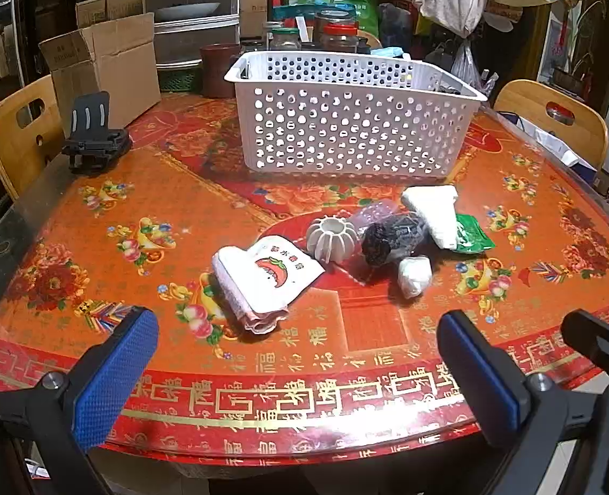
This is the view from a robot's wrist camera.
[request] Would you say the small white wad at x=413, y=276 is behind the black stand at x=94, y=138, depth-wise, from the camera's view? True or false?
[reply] False.
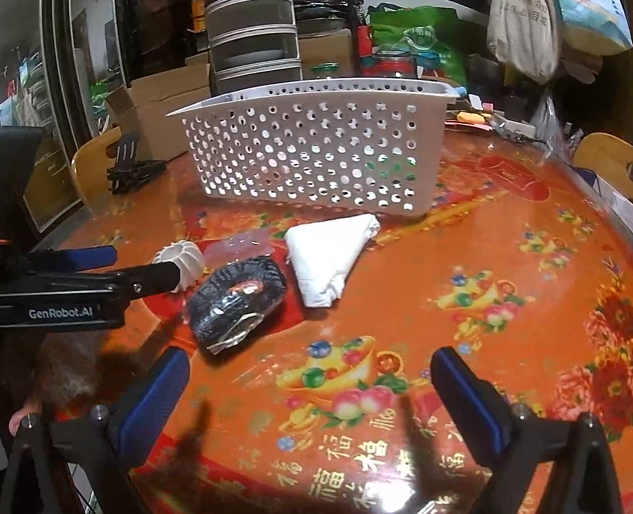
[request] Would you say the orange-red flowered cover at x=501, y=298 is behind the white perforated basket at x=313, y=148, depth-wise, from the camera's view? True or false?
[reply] False.
